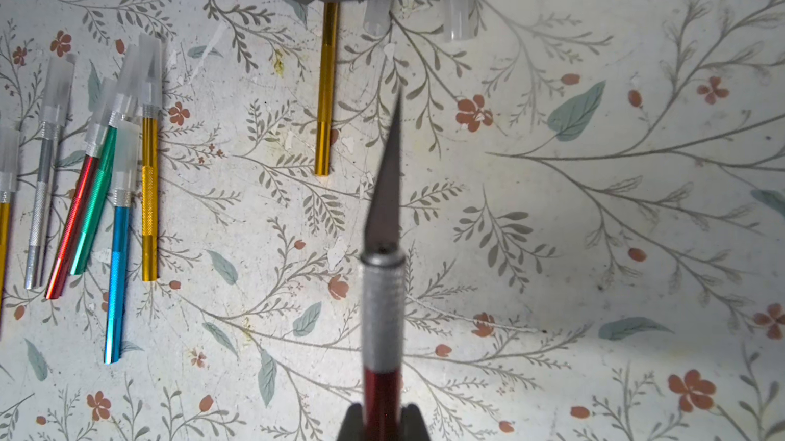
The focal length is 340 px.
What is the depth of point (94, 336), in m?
0.226
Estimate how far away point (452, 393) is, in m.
0.183
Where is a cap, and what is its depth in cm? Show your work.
Position in the image: (61, 66)
Opposite edges: (51, 123), (62, 59)
Size in the image = √((62 - 51)² + (123 - 59)²) = 65 px
Real size ≈ 4.0 cm
Depth = focal length · real size / size in the image = 340 · 4.0 / 65 = 20.9 cm
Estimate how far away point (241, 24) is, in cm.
20.8
